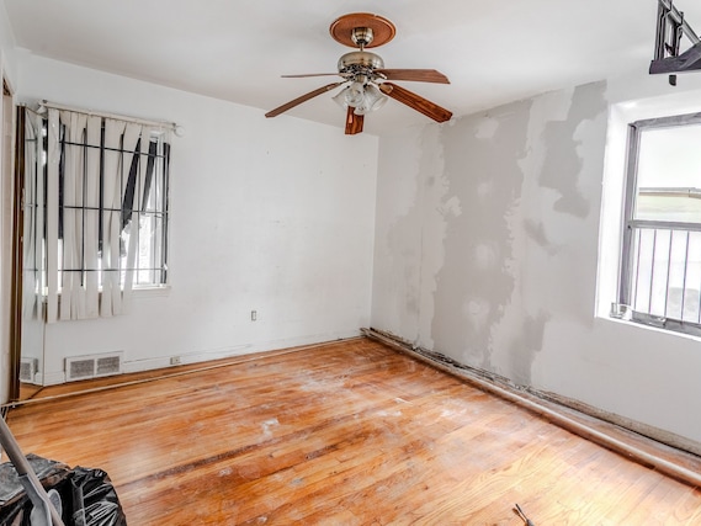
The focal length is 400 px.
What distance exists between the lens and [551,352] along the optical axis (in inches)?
124

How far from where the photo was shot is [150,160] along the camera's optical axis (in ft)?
11.1

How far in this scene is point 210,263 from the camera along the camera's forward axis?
3.78m

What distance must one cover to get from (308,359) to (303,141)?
231cm

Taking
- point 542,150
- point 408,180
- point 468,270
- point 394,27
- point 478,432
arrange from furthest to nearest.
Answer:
point 408,180, point 468,270, point 542,150, point 478,432, point 394,27

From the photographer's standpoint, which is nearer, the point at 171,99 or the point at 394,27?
the point at 394,27

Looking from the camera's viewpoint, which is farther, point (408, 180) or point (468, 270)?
point (408, 180)

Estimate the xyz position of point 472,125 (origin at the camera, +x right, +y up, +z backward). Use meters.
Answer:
(1.14, 1.29, -3.73)

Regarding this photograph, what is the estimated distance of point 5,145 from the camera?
2.52 metres

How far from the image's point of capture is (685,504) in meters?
2.04

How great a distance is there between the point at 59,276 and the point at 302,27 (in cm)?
254

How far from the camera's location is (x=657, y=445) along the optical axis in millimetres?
2559

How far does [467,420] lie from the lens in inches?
111

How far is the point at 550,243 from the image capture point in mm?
3153

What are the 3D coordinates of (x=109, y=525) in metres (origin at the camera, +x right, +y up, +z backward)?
(-0.63, -0.68, -1.02)

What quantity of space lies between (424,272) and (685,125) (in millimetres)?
2375

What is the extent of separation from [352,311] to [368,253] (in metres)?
0.75

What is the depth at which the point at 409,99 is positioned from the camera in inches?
97.8

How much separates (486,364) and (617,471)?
4.56 feet

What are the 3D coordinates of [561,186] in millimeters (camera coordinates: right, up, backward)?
(1615, 587, -3074)

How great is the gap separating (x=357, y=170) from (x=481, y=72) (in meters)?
2.12

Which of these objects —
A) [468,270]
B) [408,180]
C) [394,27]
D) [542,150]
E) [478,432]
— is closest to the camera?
[394,27]
